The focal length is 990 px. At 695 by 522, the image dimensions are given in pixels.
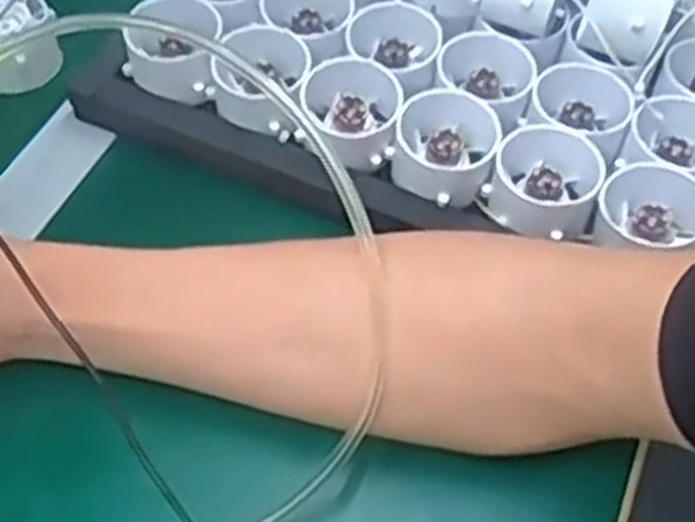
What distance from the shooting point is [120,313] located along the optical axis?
40.3 centimetres

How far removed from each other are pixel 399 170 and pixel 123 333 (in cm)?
15.8

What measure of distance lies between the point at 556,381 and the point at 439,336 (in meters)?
0.05

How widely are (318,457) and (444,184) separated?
146 mm

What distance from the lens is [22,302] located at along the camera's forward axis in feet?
1.26

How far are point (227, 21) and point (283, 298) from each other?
0.614 ft

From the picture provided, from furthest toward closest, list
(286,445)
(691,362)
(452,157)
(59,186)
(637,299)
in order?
1. (59,186)
2. (452,157)
3. (286,445)
4. (637,299)
5. (691,362)

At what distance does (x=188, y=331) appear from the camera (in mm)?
401

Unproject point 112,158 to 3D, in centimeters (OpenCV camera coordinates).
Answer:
(-12.4, -5.4, 51.6)

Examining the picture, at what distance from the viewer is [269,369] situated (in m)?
0.40

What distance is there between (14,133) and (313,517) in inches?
12.66

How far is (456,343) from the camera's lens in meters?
0.39

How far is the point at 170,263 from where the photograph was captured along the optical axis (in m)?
0.40

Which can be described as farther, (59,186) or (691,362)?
(59,186)

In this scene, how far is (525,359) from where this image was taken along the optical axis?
0.39m

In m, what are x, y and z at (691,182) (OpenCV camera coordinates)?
(0.159, -0.036, 0.461)

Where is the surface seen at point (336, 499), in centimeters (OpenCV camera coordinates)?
(-0.5, 9.7, 40.6)

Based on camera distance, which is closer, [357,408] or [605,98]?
[357,408]

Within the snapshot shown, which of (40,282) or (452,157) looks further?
(452,157)

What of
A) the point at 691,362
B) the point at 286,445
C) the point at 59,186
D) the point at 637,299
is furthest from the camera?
the point at 59,186

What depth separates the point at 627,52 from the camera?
0.49 meters

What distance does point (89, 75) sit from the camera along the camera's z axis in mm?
517

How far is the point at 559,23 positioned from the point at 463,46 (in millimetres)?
50
